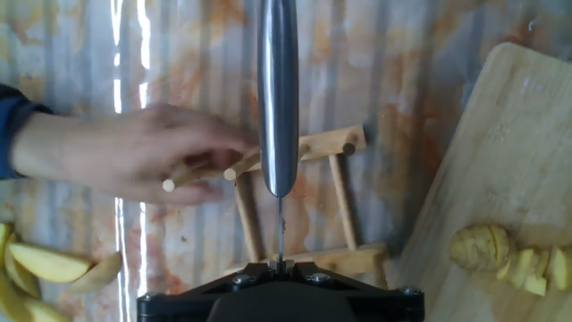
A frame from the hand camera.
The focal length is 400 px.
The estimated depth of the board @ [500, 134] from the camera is 335 millimeters.
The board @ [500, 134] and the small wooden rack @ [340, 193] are 144 millimeters apart.
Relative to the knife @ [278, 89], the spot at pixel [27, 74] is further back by 255 millimeters.
